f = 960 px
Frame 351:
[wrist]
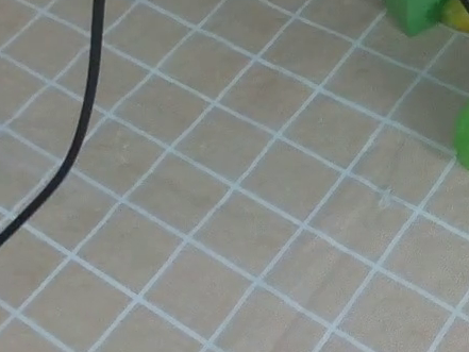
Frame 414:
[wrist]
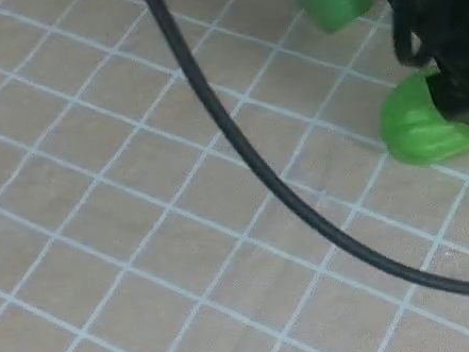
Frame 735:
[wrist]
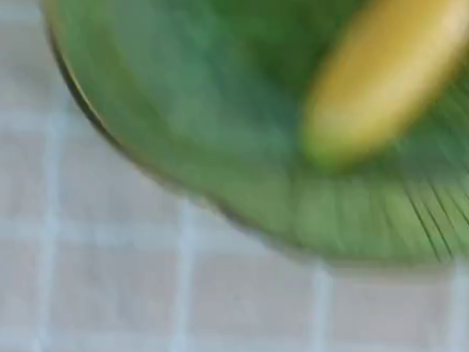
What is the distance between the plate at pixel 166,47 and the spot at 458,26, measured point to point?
10.6 centimetres
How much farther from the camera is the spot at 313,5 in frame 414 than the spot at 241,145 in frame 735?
24.3 centimetres
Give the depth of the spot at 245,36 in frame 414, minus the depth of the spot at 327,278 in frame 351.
10.1 centimetres
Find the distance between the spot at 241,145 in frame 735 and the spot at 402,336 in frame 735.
8.8 centimetres
